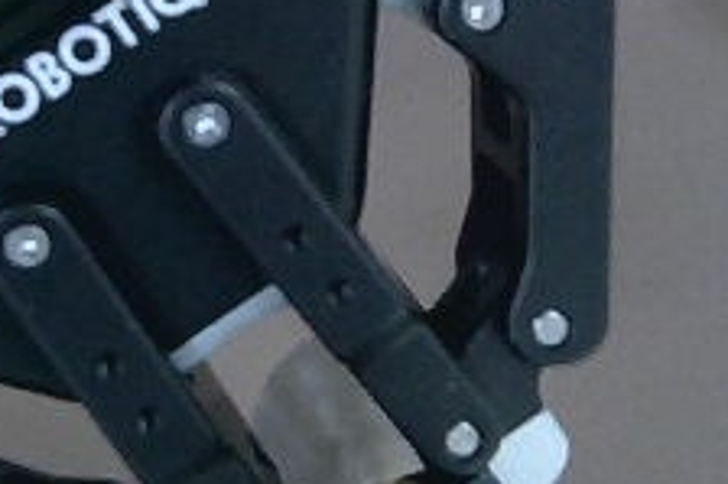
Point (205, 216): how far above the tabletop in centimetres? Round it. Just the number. 19
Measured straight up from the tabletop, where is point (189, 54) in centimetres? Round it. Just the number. 20
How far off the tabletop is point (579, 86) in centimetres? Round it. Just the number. 19
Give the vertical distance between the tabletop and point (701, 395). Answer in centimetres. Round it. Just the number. 0
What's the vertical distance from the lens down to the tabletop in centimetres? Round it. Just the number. 36
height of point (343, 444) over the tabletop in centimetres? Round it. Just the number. 15
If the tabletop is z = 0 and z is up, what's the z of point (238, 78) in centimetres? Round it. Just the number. 20
